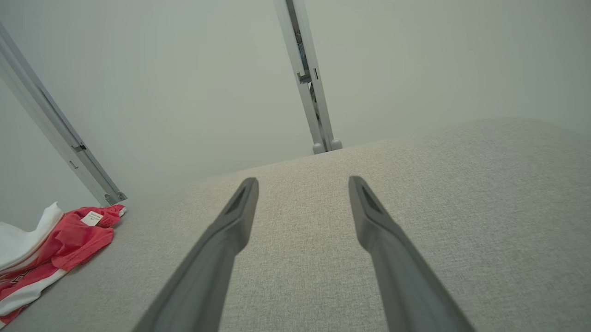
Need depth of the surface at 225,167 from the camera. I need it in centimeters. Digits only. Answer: 96.8
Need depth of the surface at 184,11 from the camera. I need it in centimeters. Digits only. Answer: 70.7
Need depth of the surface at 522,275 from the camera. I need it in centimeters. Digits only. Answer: 18.8
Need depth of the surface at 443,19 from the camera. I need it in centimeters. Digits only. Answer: 63.9
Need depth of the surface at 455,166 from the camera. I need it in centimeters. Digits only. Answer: 33.1
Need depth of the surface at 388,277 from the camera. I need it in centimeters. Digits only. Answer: 6.9
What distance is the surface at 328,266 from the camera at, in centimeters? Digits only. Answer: 24.9
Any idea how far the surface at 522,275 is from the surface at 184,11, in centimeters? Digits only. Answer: 95.3
